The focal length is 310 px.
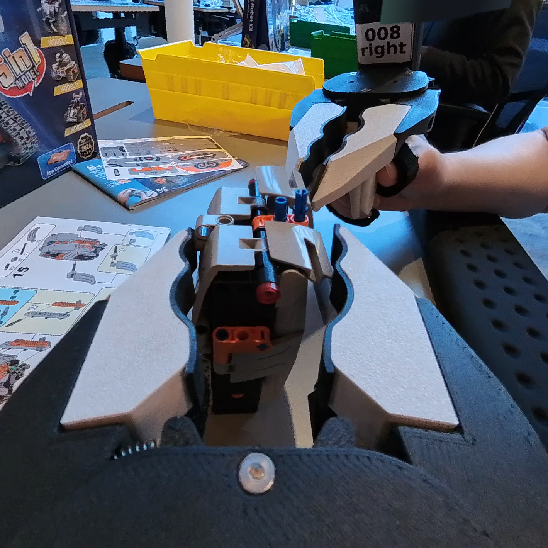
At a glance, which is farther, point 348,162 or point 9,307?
point 9,307

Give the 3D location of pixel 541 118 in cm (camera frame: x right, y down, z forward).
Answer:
(302.3, -178.1, 349.7)

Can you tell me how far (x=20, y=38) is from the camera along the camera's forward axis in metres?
0.26

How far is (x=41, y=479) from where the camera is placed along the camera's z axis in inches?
2.15

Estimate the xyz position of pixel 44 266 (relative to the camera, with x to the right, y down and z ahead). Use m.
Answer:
(-0.182, -0.007, 0.242)

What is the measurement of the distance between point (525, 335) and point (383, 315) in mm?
201

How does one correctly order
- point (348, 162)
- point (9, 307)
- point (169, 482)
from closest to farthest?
point (169, 482) → point (348, 162) → point (9, 307)

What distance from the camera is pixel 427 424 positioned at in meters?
0.06

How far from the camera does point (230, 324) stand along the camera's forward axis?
121 mm

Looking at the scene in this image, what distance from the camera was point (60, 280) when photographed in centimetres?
23.3

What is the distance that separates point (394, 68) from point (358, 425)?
0.841 ft

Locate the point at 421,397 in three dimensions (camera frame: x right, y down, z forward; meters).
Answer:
(0.031, 0.025, 0.068)

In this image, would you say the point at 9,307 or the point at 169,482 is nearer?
the point at 169,482

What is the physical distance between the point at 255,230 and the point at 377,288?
5.1 centimetres

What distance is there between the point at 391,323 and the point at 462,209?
315mm

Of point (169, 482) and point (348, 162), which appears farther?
point (348, 162)

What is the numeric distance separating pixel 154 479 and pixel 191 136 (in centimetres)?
51.2

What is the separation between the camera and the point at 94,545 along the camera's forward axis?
0.04m

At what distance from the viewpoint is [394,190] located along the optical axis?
0.21 m

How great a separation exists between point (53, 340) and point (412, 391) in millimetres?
207

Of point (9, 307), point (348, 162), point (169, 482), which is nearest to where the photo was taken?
point (169, 482)

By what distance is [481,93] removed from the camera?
937mm

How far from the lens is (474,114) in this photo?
38.19 inches
